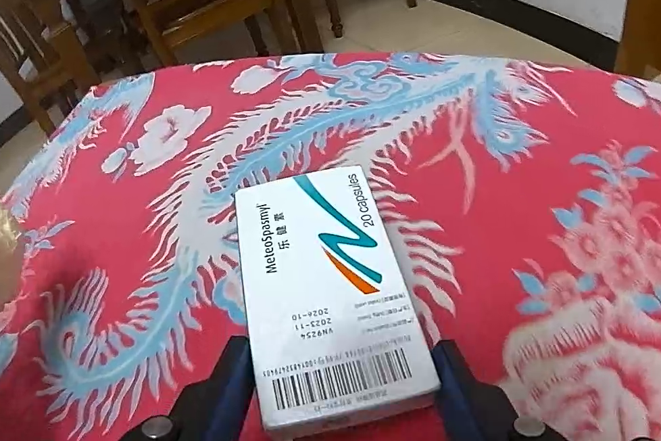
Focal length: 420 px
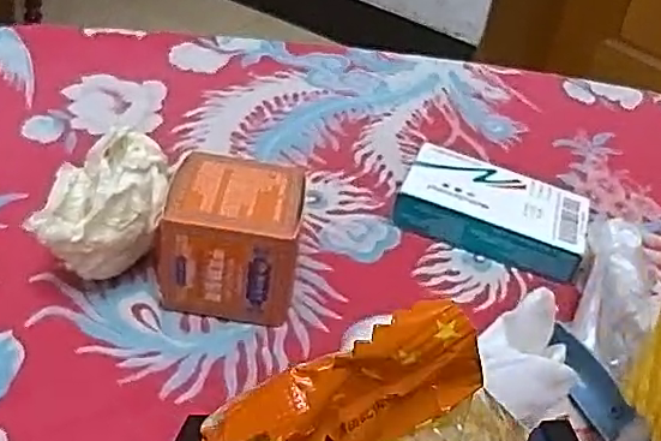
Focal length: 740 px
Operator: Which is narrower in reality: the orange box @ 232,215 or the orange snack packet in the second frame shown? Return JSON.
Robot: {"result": "orange snack packet"}
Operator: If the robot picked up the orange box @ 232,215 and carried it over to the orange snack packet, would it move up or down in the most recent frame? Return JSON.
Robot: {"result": "down"}
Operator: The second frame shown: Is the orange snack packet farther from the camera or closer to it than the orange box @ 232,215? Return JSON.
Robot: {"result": "closer"}
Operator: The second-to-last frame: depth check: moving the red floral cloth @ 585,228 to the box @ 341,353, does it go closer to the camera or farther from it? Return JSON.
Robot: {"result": "closer"}
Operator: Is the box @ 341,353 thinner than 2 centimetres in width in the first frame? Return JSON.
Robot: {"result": false}
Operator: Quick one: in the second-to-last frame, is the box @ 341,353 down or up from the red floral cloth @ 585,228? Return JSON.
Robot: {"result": "down"}
